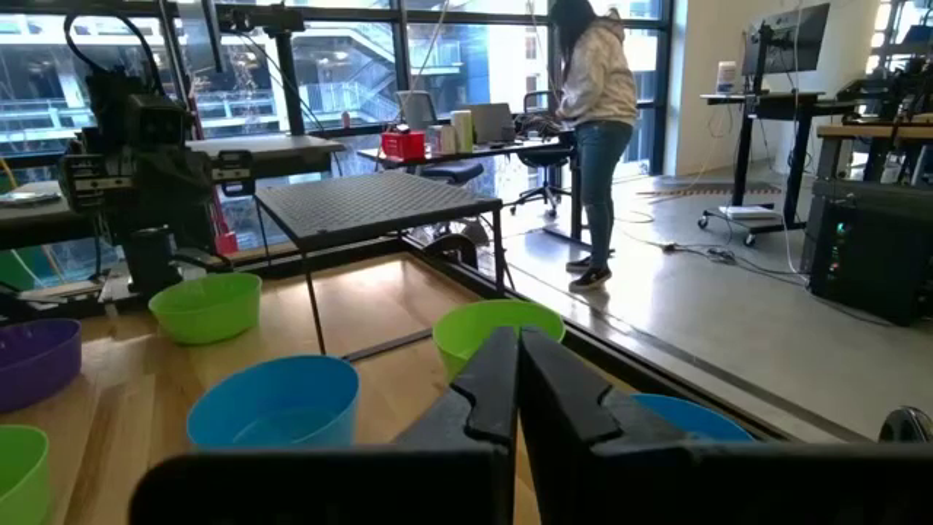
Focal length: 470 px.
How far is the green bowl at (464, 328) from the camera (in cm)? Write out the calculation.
True size ≈ 11.3 cm
Opposite edges: (439, 349), (548, 310)
Size in the image = √((548 - 439)² + (349 - 310)²) = 116 px
Depth = focal length × true size / size in the image = 470 × 11.3 / 116 = 45.8 cm
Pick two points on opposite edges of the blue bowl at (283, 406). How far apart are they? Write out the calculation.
True size ≈ 11.6 cm
Opposite edges: (197, 403), (356, 401)
Size in the image = √((356 - 197)² + (403 - 401)²) = 159 px
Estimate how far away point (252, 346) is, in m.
0.523
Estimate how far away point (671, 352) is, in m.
2.146
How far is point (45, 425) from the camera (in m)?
0.405
